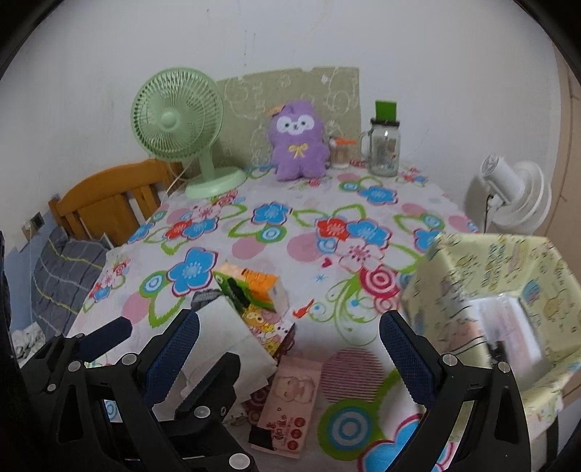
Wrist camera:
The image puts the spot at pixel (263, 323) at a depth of 8.0 inches.
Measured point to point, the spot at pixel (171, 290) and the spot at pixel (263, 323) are 6.4 inches apart.
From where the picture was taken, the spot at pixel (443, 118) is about 19.0 inches away.
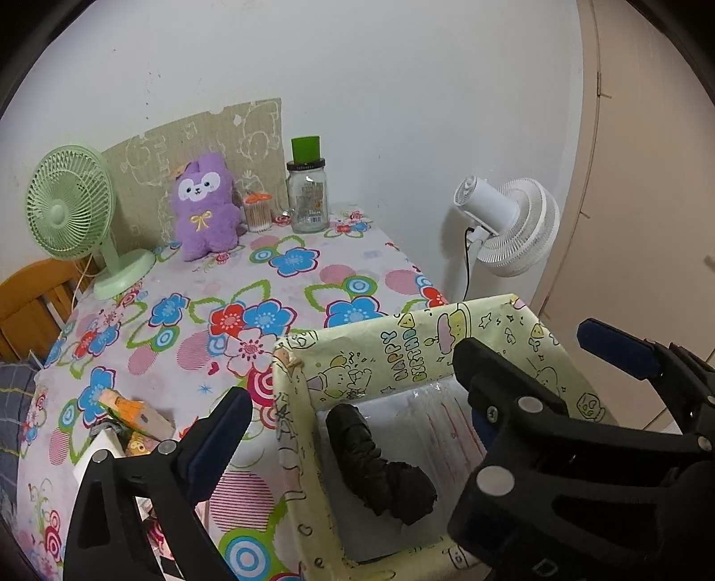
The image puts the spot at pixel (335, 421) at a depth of 7.4 inches.
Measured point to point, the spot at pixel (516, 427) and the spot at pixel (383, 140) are 27.0 inches apart.
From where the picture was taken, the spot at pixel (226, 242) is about 18.4 inches away.
